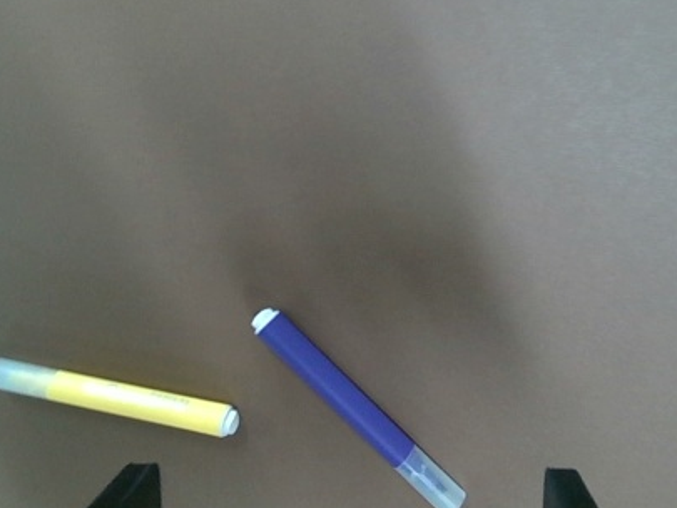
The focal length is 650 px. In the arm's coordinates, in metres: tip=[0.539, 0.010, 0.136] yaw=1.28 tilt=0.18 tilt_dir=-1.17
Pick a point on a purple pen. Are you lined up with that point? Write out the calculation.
Purple pen: at (273, 325)
Where the gripper would land: (415, 308)
Gap right in the picture ~ -0.066 m
Gap up in the picture ~ -0.008 m
Picture right, in the arm's axes = (cos(yaw), sin(yaw)) = (cos(1.28), sin(1.28)) = (0.287, 0.958)
Picture up, in the arm's axes = (-sin(yaw), cos(yaw)) = (-0.958, 0.287)
Move = gap right * picture right + gap up * picture up = -0.066 * (0.287, 0.958) + (-0.008) * (-0.958, 0.287) = (-0.011, -0.066) m
Target = tip + move = (0.539, 0.010) + (-0.011, -0.066) = (0.528, -0.056) m
Distance to move = sqrt((-0.011)**2 + (-0.066)**2) = 0.067 m
Lined up (within 0.02 m)? 0.067 >= 0.02, so no
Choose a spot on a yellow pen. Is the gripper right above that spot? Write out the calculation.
Yellow pen: at (19, 378)
Where the gripper would land: (415, 308)
Gap right in the picture ~ -0.204 m
Gap up in the picture ~ -0.042 m
Picture right, in the arm's axes = (cos(yaw), sin(yaw)) = (cos(1.28), sin(1.28)) = (0.287, 0.958)
Picture up, in the arm's axes = (-sin(yaw), cos(yaw)) = (-0.958, 0.287)
Move = gap right * picture right + gap up * picture up = -0.204 * (0.287, 0.958) + (-0.042) * (-0.958, 0.287) = (-0.018, -0.207) m
Target = tip + move = (0.539, 0.010) + (-0.018, -0.207) = (0.521, -0.197) m
Distance to move = sqrt((-0.018)**2 + (-0.207)**2) = 0.208 m
Lined up (within 0.02 m)? 0.208 >= 0.02, so no
